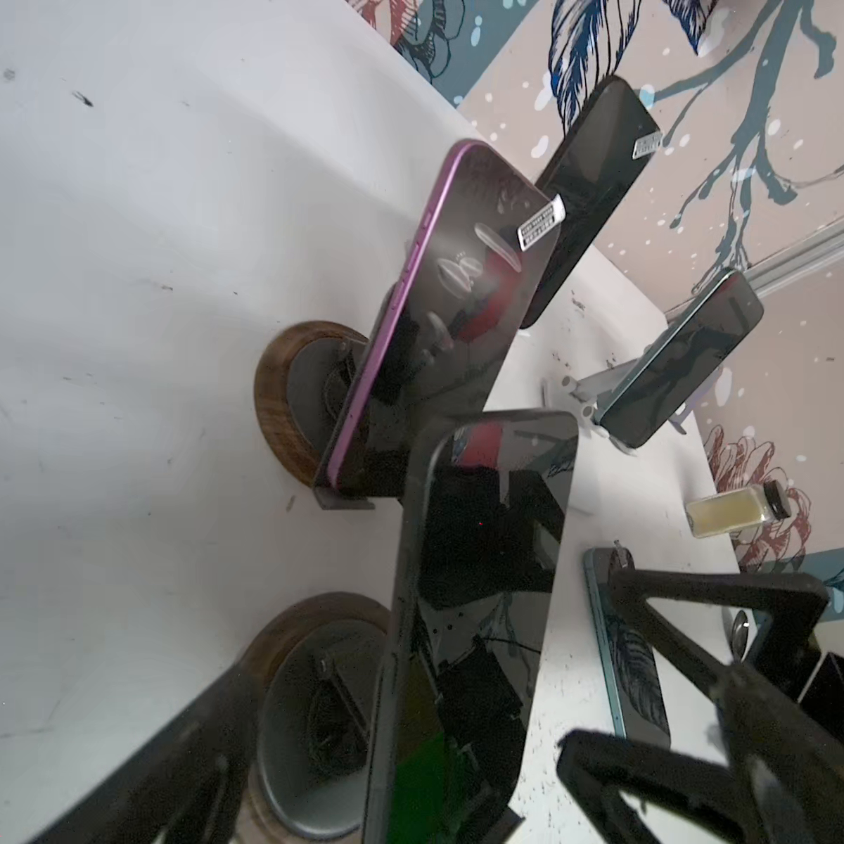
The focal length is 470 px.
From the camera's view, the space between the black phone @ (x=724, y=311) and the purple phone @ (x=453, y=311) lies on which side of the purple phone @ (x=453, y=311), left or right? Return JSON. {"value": "right"}
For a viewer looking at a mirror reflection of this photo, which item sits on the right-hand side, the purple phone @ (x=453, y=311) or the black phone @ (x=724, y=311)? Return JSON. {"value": "the purple phone"}
